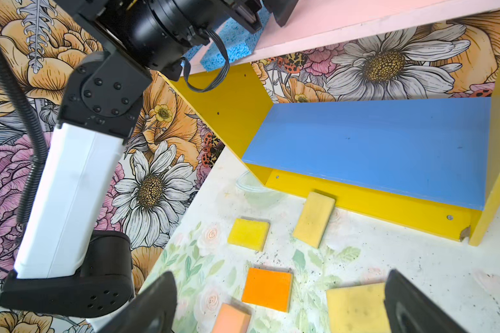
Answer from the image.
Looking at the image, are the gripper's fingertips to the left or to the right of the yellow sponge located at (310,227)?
Left.
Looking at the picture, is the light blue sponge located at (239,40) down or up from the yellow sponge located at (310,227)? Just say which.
Up.
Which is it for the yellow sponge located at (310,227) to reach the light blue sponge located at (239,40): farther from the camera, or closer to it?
Closer.
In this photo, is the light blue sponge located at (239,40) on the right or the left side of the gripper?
Left.
